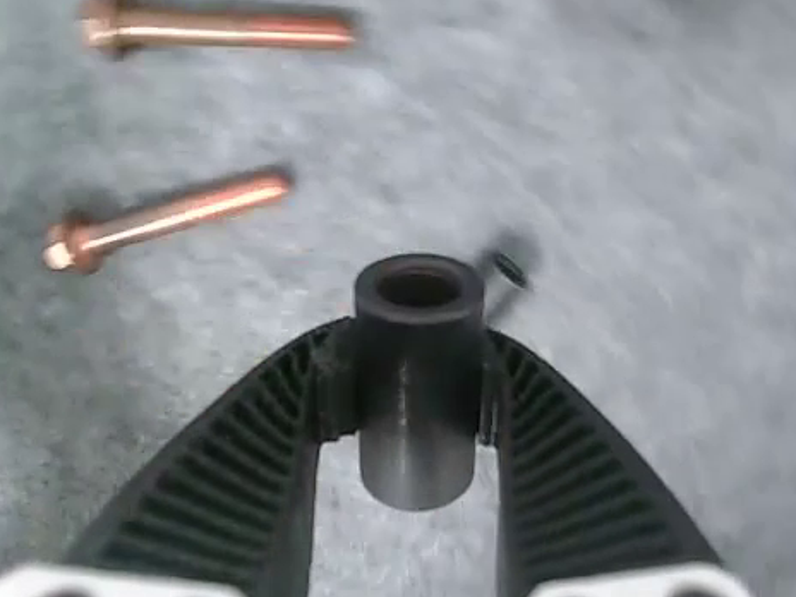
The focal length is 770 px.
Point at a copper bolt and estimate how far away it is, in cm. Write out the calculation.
Position in the image: (78, 244)
Edges: (43, 251), (266, 203)
Span in the image = sqrt((266 - 43)^2 + (251 - 203)^2) = 228 px
Actual span: about 6.7 cm
Depth = focal length * actual span / span in the image = 770 * 6.7 / 228 = 22.6 cm
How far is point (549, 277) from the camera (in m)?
0.243
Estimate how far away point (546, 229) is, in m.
0.238
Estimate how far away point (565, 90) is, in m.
0.226
